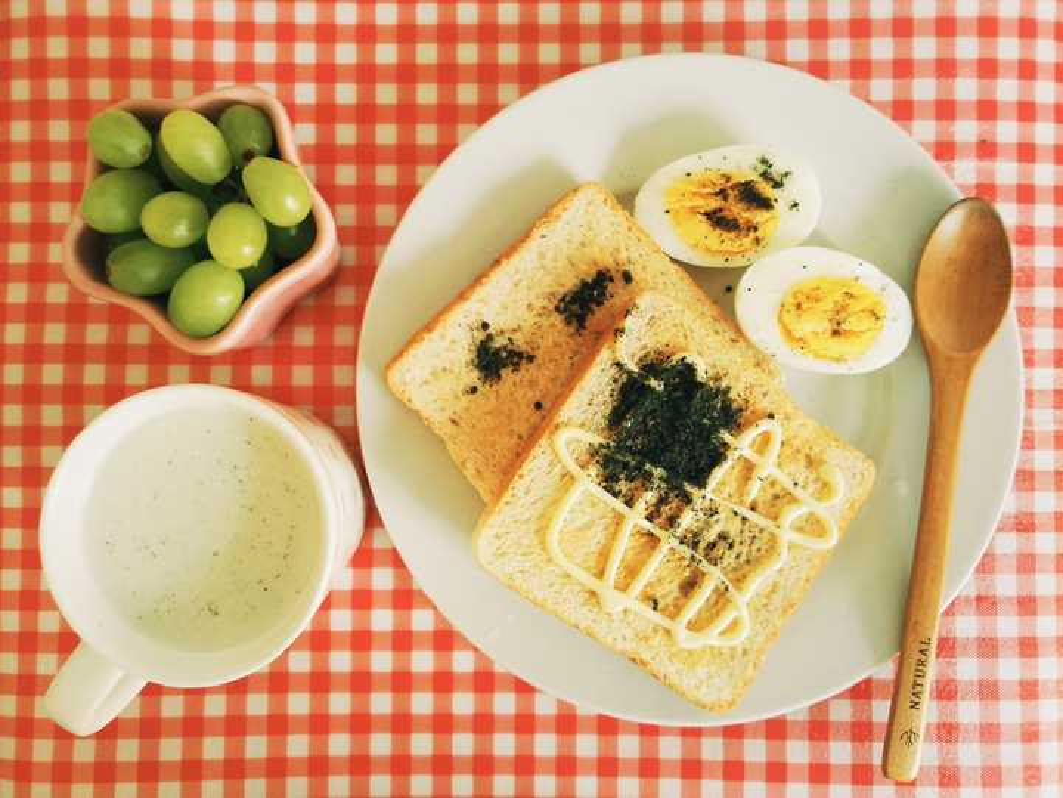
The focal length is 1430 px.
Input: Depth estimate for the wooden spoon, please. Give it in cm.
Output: 45.4 centimetres
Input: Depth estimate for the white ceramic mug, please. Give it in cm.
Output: 41.8 centimetres
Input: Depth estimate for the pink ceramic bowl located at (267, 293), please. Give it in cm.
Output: 42.2 centimetres
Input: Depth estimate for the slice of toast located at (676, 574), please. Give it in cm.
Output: 45.8 centimetres
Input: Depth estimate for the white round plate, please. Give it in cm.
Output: 46.9 centimetres
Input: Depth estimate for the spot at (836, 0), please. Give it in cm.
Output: 47.8 centimetres
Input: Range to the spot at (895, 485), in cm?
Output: 46.6 centimetres
